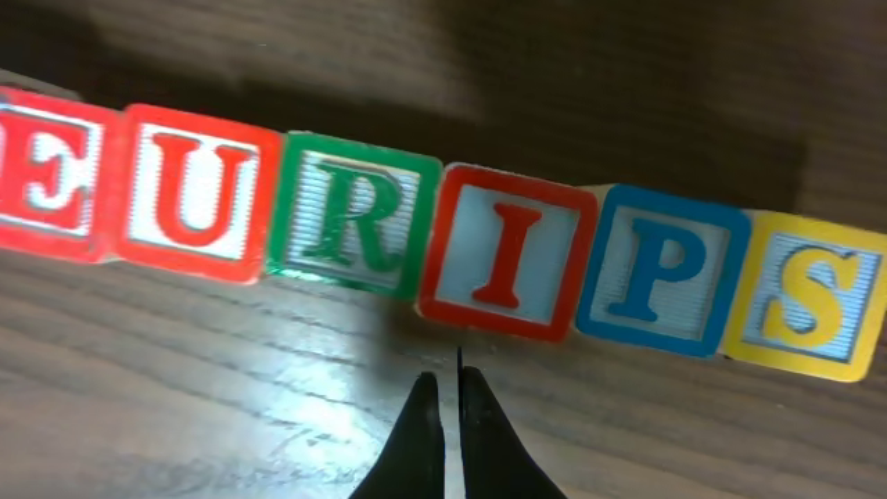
- Taking depth into account, what's the distance between the green-edged cube near (358, 187) and the yellow block near (811, 293)? A rough figure will do. Answer in a sentence.
- My estimate is 90 mm.
- Planning a pinch grasp: is the green-edged cube narrower than the 10 mm finger gap? Return a boolean.
- false
- Depth reading at the green-edged cube? A rough figure will do. Answer in a sentence.
- It's roughly 85 mm from the lens.
- Estimate depth: the yellow block. A rough figure will do. Tell me briefly.
- Estimated at 87 mm.
